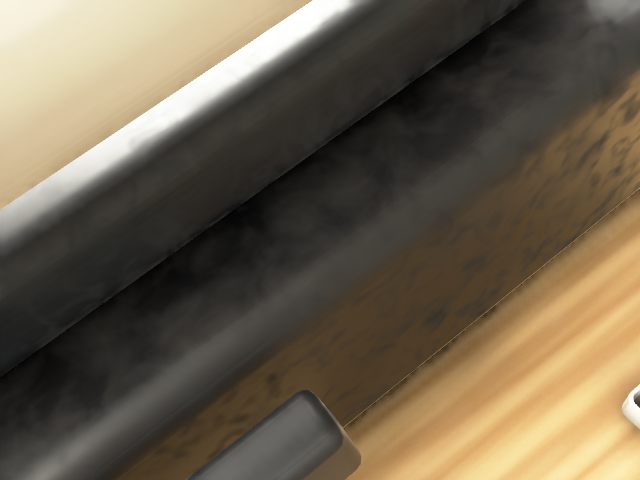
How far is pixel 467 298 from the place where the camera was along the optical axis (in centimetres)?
56.7

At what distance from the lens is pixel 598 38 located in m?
0.464

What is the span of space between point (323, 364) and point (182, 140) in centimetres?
21.6

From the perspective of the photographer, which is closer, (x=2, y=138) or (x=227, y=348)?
(x=2, y=138)

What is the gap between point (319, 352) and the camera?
0.458 meters

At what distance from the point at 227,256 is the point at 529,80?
0.917ft

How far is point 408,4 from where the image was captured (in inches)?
16.28

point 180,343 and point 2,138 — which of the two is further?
point 180,343

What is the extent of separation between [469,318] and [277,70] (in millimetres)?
348

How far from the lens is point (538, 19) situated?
0.492 metres

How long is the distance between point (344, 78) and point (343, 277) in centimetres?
14.6

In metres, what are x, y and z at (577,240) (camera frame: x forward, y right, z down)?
(0.677, 0.306, 0.001)

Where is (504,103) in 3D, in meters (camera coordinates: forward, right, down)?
(0.452, 0.147, -0.108)

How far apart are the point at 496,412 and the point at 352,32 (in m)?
0.414

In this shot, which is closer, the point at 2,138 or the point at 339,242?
the point at 2,138

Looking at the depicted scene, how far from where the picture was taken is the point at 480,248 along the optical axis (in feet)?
1.671

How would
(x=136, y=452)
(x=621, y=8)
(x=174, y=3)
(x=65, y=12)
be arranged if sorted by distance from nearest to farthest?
(x=65, y=12) → (x=174, y=3) → (x=136, y=452) → (x=621, y=8)

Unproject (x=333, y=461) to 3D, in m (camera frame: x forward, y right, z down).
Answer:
(0.378, 0.009, 0.147)

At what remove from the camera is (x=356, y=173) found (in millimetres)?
452

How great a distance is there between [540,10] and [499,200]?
17.6 cm

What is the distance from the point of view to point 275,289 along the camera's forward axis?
1.364 ft

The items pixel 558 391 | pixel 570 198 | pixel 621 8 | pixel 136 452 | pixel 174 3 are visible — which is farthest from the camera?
pixel 558 391

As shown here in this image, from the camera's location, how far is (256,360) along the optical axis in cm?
41.5
